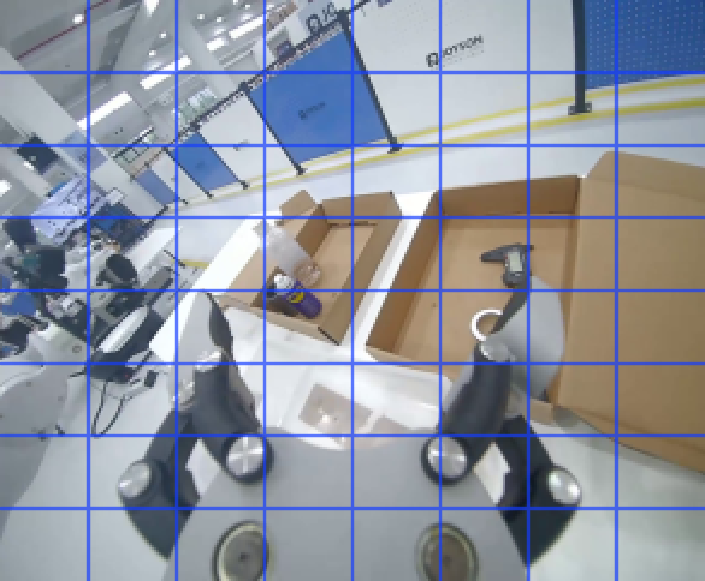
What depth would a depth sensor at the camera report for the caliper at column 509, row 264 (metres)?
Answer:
0.38 metres
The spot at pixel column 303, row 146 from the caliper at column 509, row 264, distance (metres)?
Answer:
3.29 metres
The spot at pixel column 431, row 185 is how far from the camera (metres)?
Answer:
1.95 metres
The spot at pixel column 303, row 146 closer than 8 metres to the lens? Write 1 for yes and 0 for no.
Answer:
1
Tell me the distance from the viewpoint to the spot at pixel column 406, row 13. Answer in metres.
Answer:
1.71 metres
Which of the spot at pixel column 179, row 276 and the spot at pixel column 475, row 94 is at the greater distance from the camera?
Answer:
The spot at pixel column 179, row 276
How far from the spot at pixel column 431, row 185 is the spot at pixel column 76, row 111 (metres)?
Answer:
7.31 metres
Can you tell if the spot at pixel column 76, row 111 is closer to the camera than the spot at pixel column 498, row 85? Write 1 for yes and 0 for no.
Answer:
0
